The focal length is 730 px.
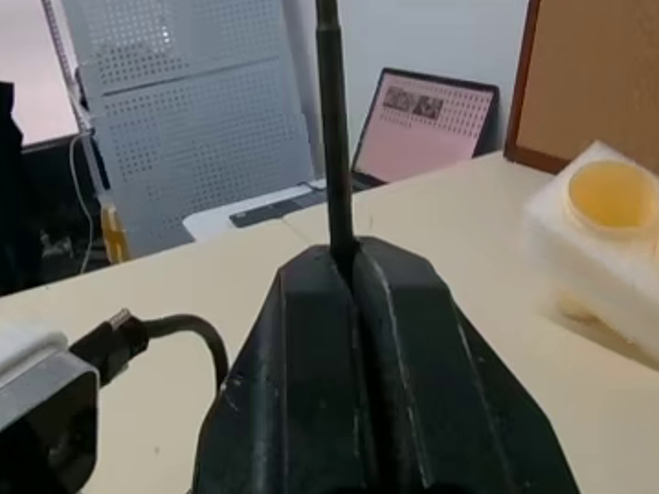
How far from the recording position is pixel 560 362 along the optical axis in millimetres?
482

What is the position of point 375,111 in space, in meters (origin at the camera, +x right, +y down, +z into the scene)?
(0.076, -0.230, 1.221)

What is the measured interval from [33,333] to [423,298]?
0.427 feet

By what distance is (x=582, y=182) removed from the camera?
0.47 meters

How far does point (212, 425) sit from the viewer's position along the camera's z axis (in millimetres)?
68

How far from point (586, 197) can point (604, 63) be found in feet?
1.06

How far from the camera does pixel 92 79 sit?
4.611 ft

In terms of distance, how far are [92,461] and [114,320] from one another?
0.04m

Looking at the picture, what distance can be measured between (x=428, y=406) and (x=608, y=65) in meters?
0.73

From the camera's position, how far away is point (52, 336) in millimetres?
180

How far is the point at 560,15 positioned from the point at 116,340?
2.293 feet

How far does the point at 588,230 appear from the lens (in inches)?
17.69

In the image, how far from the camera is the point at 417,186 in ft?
2.69

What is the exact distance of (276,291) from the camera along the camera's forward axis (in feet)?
0.27

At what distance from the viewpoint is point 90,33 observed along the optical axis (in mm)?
1376

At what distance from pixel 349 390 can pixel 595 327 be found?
48.0 cm

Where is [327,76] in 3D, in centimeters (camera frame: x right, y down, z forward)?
(0.0, -2.4, 10.0)

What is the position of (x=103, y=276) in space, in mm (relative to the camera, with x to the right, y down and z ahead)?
(-227, 29, 714)
